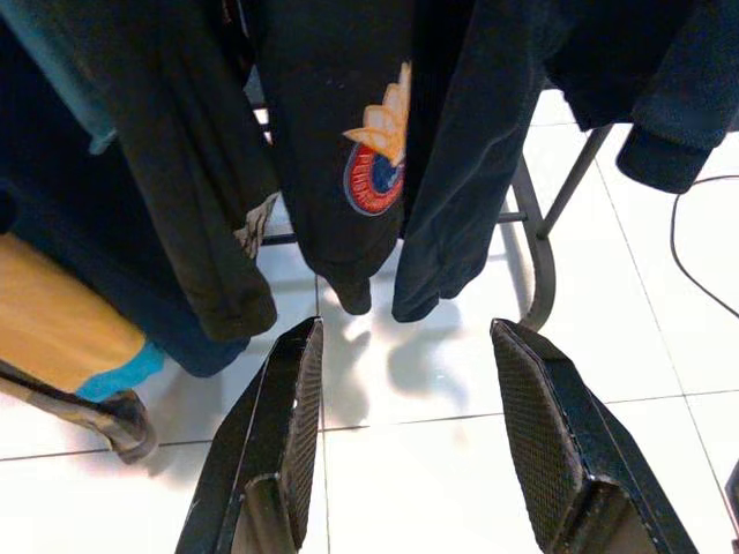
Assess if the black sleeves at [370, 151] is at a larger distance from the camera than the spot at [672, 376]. No.
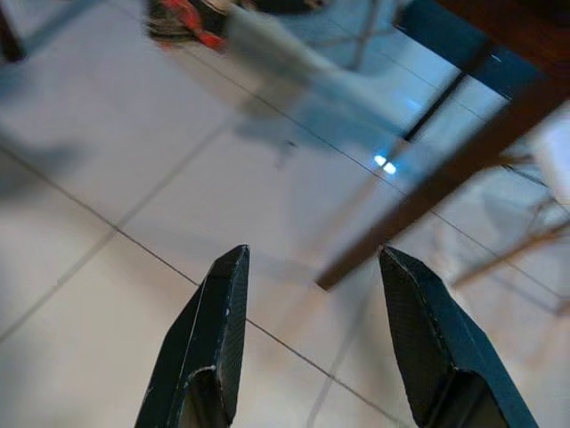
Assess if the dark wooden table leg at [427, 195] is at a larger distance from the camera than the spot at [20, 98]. No.
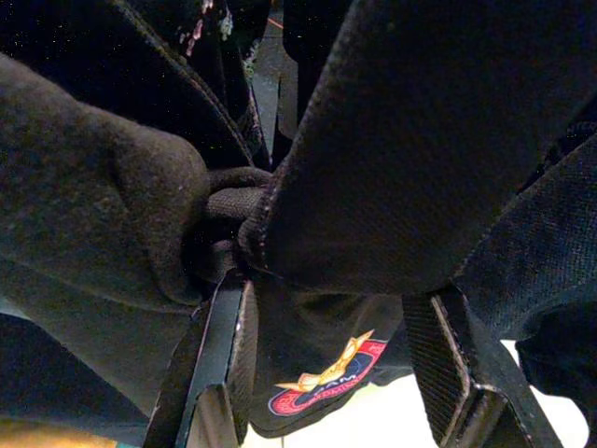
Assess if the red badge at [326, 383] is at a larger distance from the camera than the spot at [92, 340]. Yes.
